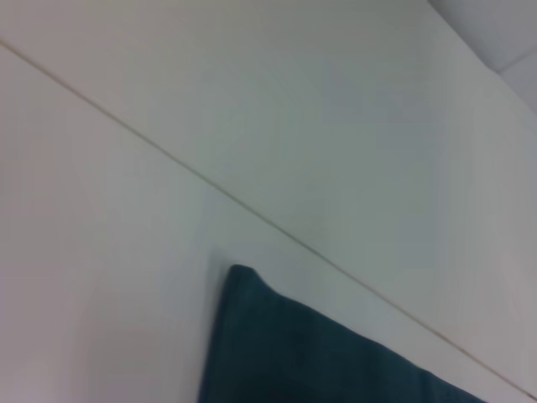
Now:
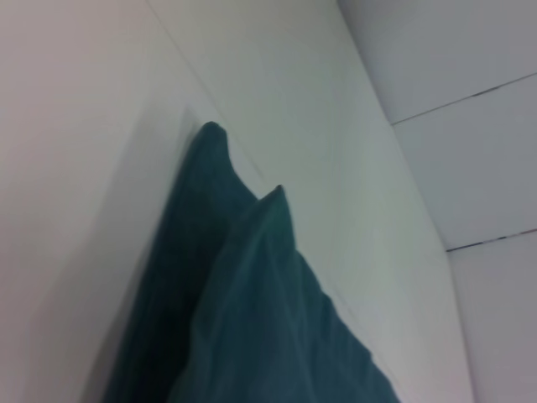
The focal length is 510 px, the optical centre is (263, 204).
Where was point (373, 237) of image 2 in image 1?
[487, 235]
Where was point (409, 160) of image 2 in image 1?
[531, 104]
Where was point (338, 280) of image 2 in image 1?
[440, 320]
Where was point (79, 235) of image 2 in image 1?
out of view
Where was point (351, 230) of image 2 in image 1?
[451, 246]
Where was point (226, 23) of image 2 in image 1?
[249, 101]
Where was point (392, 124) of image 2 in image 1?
[498, 72]
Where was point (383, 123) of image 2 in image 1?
[486, 78]
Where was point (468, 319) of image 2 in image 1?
out of view
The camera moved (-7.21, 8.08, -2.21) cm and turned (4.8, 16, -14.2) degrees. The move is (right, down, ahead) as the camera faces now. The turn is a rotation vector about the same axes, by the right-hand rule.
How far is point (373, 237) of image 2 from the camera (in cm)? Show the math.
Match in image 1: (487, 235)
Lens distortion: small
With the camera's turn undone = (487, 235) rotated by (-4.8, -16, 14.2) degrees = (317, 308)
Parallax in y = 308 - 237 = 71 px
Pixels from centre = 308 - 204 = 104 px
Depth = (focal length * move down - pixels from centre * move ahead) / parallax = (510 * 8.08 - 104 * (-2.21)) / 71 = (4120.8 - (-229.84)) / 71 = 4350.64 / 71 = 61.3 cm
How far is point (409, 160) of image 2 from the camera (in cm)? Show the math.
Match in image 1: (531, 104)
Lens distortion: small
With the camera's turn undone = (531, 104) rotated by (-4.8, -16, 14.2) degrees = (378, 200)
Parallax in y = 200 - 160 = 40 px
Pixels from centre = 200 - 204 = -4 px
Depth = (focal length * move down - pixels from centre * move ahead) / parallax = (510 * 8.08 - (-4) * (-2.21)) / 40 = (4120.8 - 8.84) / 40 = 4111.96 / 40 = 102.8 cm
